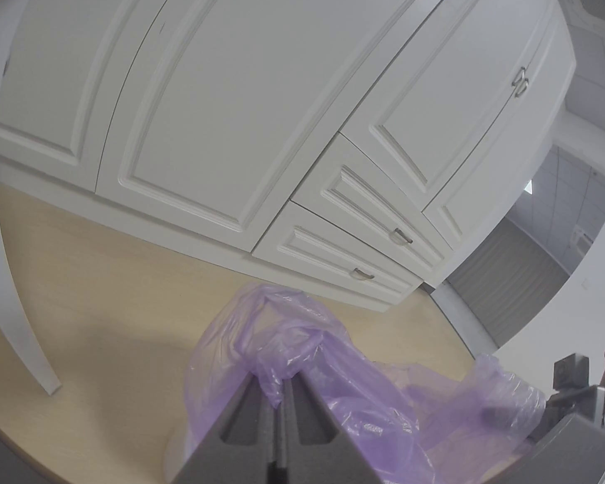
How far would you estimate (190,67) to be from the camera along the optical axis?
274 millimetres

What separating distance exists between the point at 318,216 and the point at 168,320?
1.353ft

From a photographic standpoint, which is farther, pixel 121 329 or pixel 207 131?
pixel 207 131

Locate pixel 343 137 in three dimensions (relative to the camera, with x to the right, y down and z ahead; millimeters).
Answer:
(89, -221, 433)

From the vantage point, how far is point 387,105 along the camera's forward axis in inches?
16.35

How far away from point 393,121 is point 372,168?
119 mm

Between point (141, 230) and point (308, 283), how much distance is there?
0.518m

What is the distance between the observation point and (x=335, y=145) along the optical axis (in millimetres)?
439

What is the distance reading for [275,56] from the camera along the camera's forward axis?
0.306 m

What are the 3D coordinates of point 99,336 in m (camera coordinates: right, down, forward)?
(-0.323, 0.152, 0.234)

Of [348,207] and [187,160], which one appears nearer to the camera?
[187,160]

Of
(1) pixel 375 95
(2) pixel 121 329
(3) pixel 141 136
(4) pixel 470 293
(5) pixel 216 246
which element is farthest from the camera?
(4) pixel 470 293

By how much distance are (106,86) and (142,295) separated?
40.4 centimetres

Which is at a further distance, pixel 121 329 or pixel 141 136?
pixel 141 136

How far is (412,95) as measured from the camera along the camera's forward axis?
16.22 inches

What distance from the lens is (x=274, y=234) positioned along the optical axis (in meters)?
0.538

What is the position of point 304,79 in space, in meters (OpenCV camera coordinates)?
(0.011, -0.300, 0.346)

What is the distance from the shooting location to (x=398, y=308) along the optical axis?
126.0 cm

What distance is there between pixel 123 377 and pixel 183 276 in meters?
0.268

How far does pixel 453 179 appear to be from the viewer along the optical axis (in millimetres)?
605

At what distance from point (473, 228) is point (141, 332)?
1.167 metres

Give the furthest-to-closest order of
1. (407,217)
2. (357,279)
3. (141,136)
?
1. (357,279)
2. (407,217)
3. (141,136)

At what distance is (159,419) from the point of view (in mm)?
210
